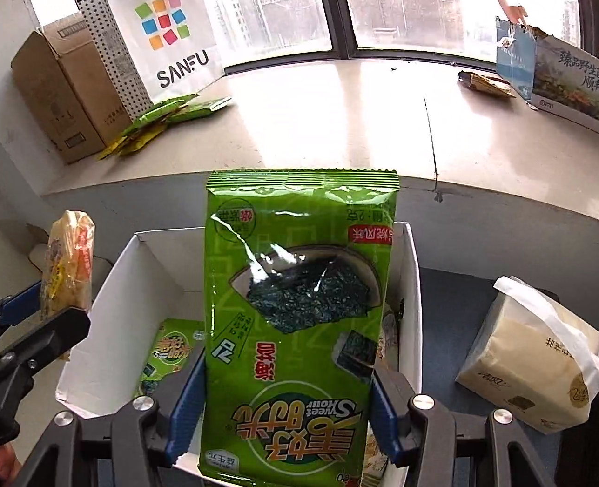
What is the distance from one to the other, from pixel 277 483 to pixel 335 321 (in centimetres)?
7.0

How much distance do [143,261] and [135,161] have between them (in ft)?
0.748

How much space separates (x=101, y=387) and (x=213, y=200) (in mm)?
263

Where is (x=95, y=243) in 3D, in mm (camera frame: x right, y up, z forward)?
(-533, 15, 616)

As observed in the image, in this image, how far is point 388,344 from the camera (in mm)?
225

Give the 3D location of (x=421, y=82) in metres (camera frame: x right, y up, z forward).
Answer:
(0.225, 0.299, 0.432)

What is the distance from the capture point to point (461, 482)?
15.8cm

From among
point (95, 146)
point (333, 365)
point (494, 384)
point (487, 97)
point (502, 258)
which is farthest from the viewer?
point (95, 146)

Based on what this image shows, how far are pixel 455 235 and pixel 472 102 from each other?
0.262 metres

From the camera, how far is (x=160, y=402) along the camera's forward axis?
70 mm

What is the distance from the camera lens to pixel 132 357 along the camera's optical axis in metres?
0.269

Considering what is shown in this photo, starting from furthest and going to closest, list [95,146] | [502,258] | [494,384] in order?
1. [95,146]
2. [502,258]
3. [494,384]

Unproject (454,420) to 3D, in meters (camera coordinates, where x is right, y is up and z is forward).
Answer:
(0.046, -0.049, 0.062)

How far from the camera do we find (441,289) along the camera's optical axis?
30.4 centimetres

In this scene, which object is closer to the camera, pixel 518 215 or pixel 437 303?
pixel 518 215

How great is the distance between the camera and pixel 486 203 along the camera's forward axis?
0.230 m

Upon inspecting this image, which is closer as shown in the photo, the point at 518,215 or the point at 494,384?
the point at 494,384

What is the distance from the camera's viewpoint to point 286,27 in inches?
24.59

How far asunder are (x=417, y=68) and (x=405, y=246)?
0.515 meters

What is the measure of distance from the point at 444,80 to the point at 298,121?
0.327 metres

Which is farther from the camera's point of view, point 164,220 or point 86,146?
point 86,146

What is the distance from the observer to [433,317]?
283 mm

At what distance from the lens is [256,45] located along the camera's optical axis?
0.689 m
